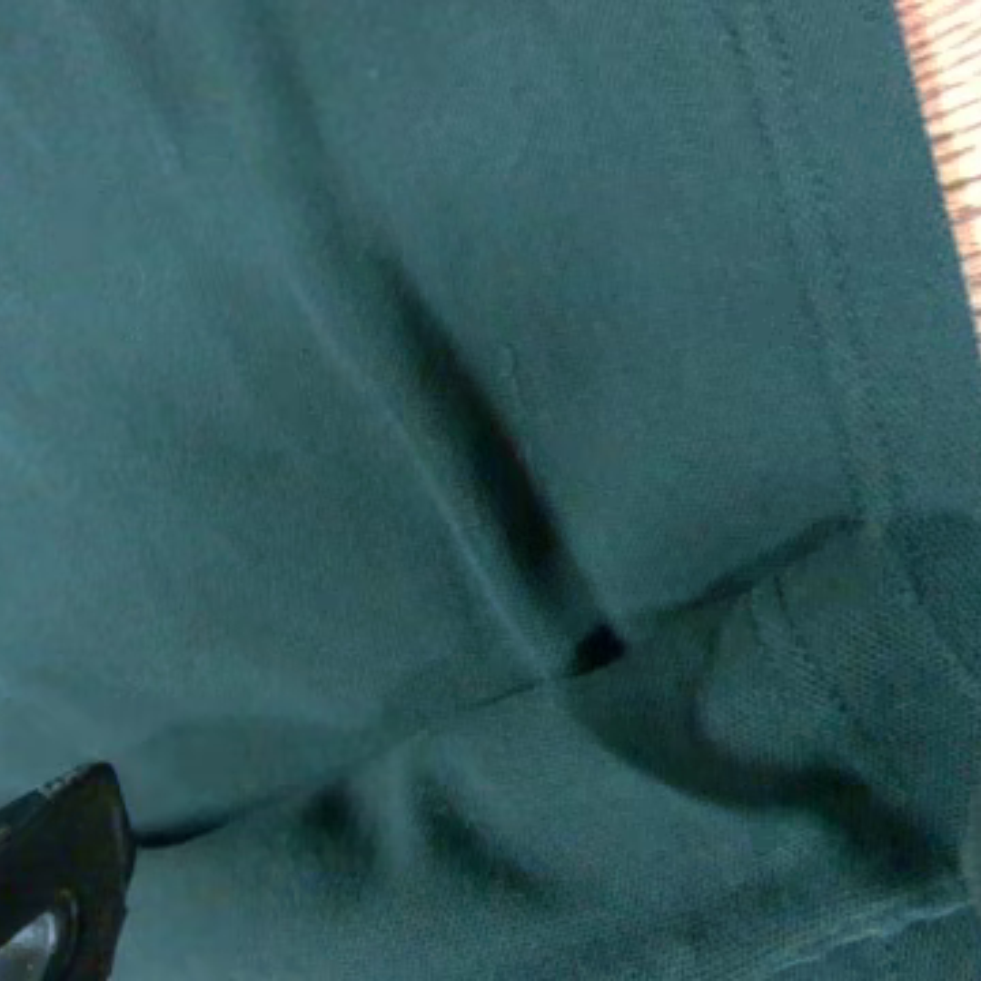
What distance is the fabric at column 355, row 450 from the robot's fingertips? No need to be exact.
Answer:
0.08 m
